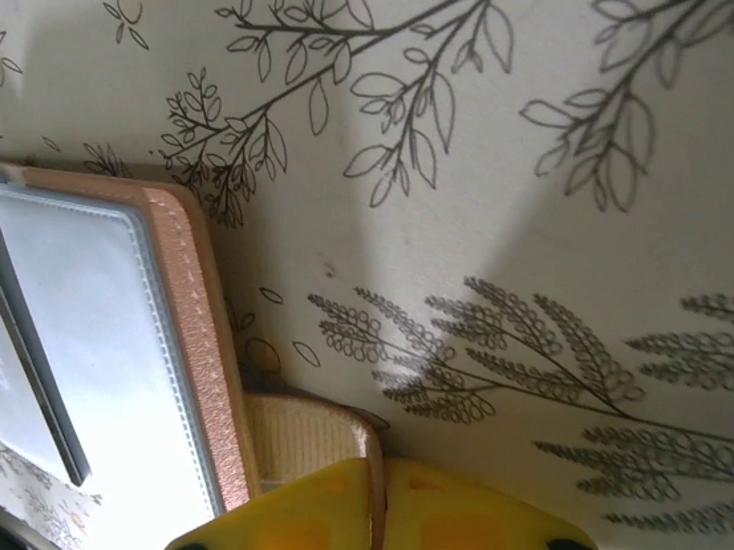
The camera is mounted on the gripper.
1. Report the depth value at the surface at (596,311).
A) 2.8 cm B) 6.2 cm C) 1.3 cm D) 0.6 cm
B) 6.2 cm
2. What's nearer the camera in this picture, the surface at (102,481) or the surface at (479,476)?
A) the surface at (479,476) B) the surface at (102,481)
A) the surface at (479,476)
3. Let me know the depth of the surface at (505,451).
A) 7.8 cm B) 3.7 cm
A) 7.8 cm
4. Along the viewing direction, how far away is the surface at (57,197)?
A) 13.4 cm B) 19.3 cm C) 9.3 cm D) 27.7 cm
C) 9.3 cm
5. how far apart the surface at (505,451) and the surface at (596,311)
A) 4.7 cm B) 2.8 cm C) 1.7 cm
B) 2.8 cm
6. What depth would a depth sensor at the camera report for the surface at (446,379)?
A) 1.7 cm B) 7.8 cm C) 3.6 cm
B) 7.8 cm
